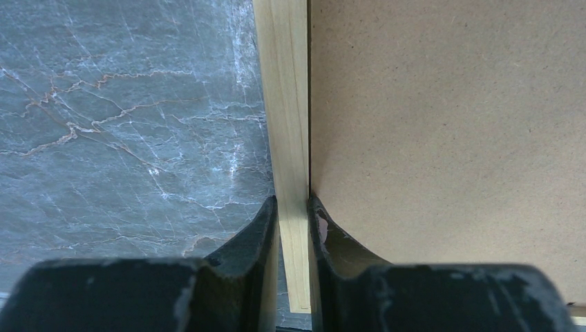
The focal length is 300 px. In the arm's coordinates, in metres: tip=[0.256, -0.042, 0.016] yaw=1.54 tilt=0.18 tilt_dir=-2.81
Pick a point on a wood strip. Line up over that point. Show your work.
Wood strip: at (291, 30)
Where the gripper would land: (293, 203)
Gap right in the image ~ 0.000 m
Gap up in the image ~ 0.083 m
Image right, in the arm's axes = (cos(yaw), sin(yaw)) = (cos(1.54), sin(1.54)) = (0.031, 1.000)
Image up, in the arm's axes = (-sin(yaw), cos(yaw)) = (-1.000, 0.031)
Move = gap right * image right + gap up * image up = 0.000 * (0.031, 1.000) + 0.083 * (-1.000, 0.031) = (-0.083, 0.003) m
Goal = tip + move = (0.256, -0.042) + (-0.083, 0.003) = (0.173, -0.039) m
Length of the move = sqrt((-0.083)**2 + 0.003**2) = 0.083 m
Lined up before the move (within 0.02 m)? 0.083 >= 0.02, so no
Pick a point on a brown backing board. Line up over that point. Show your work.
Brown backing board: at (448, 86)
Where the gripper would land: (293, 203)
Gap right in the image ~ 0.057 m
Gap up in the image ~ 0.064 m
Image right, in the arm's axes = (cos(yaw), sin(yaw)) = (cos(1.54), sin(1.54)) = (0.031, 1.000)
Image up, in the arm's axes = (-sin(yaw), cos(yaw)) = (-1.000, 0.031)
Move = gap right * image right + gap up * image up = 0.057 * (0.031, 1.000) + 0.064 * (-1.000, 0.031) = (-0.062, 0.059) m
Goal = tip + move = (0.256, -0.042) + (-0.062, 0.059) = (0.194, 0.017) m
Length of the move = sqrt((-0.062)**2 + 0.059**2) = 0.086 m
Lined up before the move (within 0.02 m)? 0.086 >= 0.02, so no
